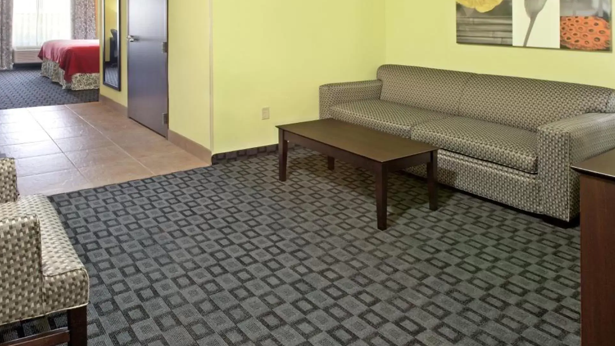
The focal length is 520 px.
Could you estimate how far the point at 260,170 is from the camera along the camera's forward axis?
4255mm

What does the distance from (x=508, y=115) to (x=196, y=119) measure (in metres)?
2.58

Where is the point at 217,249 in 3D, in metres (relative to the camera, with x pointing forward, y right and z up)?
(2.75, -0.48, -0.41)

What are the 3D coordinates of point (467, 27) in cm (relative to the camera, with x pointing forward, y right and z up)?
(471, 140, 129)

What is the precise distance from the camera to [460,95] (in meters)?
4.46

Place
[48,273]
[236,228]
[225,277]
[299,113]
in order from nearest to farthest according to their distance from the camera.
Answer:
1. [48,273]
2. [225,277]
3. [236,228]
4. [299,113]

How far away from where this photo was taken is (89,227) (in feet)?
9.71

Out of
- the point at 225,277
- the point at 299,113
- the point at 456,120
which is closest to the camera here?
the point at 225,277

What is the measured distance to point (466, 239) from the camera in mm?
3028

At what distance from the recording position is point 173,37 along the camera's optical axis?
4.87 metres

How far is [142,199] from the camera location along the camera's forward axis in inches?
136

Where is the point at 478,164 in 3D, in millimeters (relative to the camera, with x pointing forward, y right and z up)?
(3625, 1144, 56)

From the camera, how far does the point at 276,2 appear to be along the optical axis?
179 inches

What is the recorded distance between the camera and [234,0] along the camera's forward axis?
14.1 feet

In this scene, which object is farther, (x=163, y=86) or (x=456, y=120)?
(x=163, y=86)

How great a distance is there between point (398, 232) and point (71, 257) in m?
1.93

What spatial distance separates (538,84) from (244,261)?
273 centimetres

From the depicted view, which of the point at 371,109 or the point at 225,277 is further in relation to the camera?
the point at 371,109

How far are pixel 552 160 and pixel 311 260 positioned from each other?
5.12 feet

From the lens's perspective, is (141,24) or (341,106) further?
(141,24)

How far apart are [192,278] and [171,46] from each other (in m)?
3.15

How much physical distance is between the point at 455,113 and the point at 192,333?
10.5 feet

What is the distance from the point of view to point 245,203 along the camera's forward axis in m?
3.47
